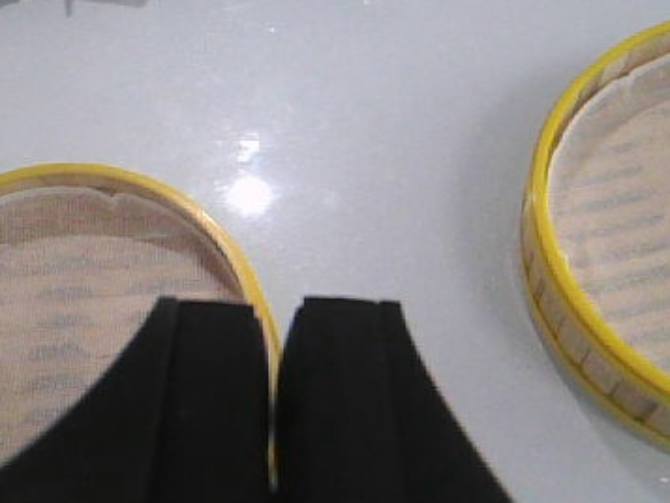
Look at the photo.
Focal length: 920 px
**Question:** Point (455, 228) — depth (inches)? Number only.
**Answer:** 20.0

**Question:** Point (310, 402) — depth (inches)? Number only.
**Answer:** 3.7

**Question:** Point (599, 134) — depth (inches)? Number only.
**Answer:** 19.1

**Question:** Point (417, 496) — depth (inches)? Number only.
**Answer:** 3.2

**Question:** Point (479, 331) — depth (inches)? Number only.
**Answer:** 19.1

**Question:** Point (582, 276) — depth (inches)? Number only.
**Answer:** 18.1

